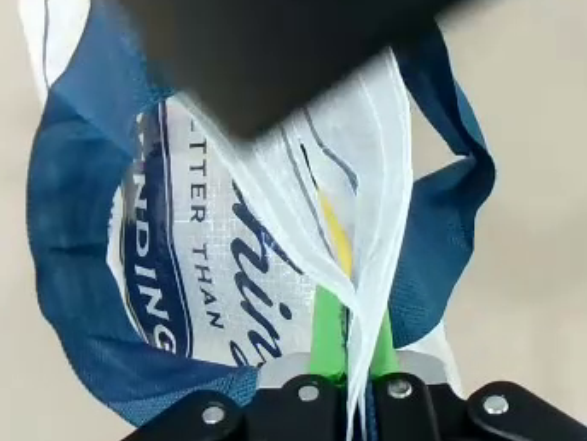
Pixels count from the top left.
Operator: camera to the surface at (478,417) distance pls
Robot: 4.1 in
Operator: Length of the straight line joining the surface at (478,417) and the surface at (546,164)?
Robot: 13.4 in
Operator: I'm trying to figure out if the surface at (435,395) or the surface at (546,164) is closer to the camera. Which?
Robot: The surface at (435,395)
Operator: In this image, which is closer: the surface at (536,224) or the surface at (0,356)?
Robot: The surface at (0,356)
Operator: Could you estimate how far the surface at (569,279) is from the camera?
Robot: 16.3 in
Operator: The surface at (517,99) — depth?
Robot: 15.6 in
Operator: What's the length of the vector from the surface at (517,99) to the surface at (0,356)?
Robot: 14.9 in
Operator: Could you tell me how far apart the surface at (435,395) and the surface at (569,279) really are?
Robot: 13.6 in
